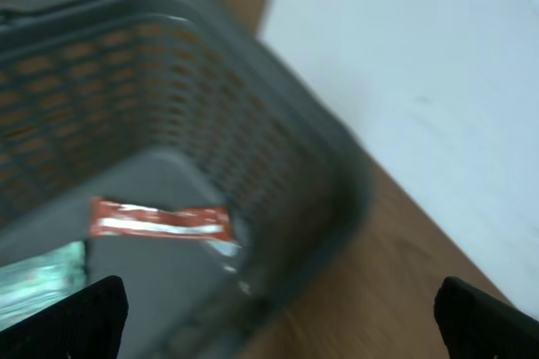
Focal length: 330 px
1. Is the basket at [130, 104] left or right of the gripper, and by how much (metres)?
left: 0.179 m
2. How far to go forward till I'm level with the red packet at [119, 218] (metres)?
0.281 m
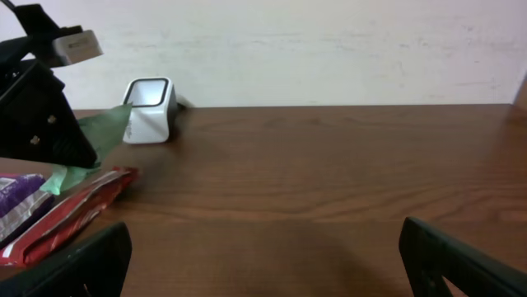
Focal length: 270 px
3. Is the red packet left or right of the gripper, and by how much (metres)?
left: 0.212 m
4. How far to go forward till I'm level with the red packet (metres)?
0.161 m
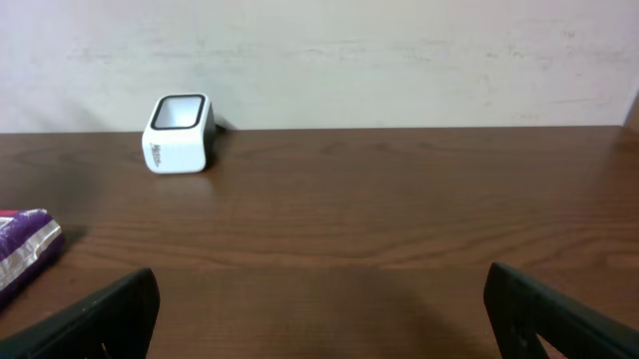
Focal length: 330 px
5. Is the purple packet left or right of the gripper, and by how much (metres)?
left: 0.274 m
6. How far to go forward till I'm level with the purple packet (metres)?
0.182 m
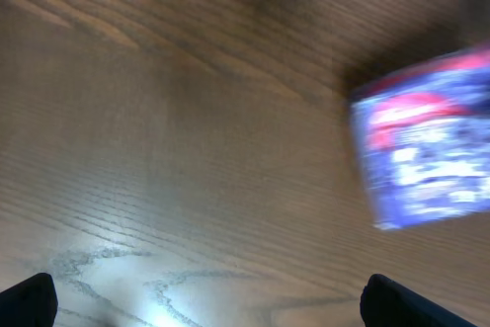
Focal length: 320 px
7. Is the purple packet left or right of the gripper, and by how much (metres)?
right: 0.189 m
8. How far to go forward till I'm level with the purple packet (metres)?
0.184 m
